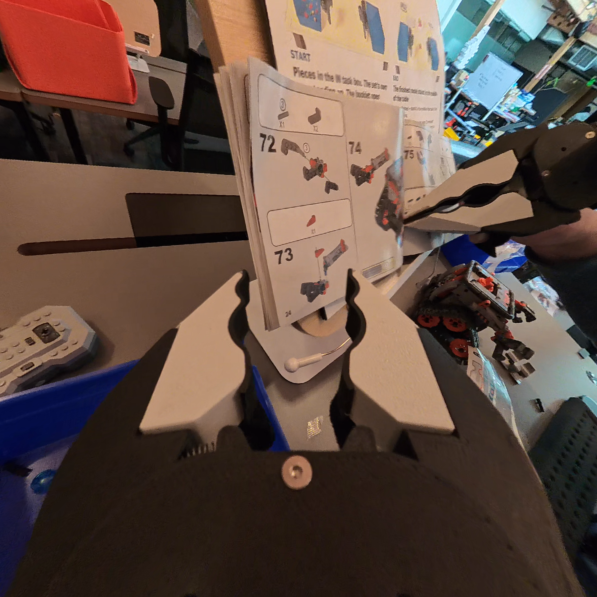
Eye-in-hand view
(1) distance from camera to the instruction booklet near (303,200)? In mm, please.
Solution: 147 mm
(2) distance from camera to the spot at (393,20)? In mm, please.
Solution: 196 mm
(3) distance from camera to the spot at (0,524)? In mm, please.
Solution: 186 mm
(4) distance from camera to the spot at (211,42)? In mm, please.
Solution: 106 mm
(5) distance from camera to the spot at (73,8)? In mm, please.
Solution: 1087 mm
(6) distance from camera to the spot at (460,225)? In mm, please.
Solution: 228 mm
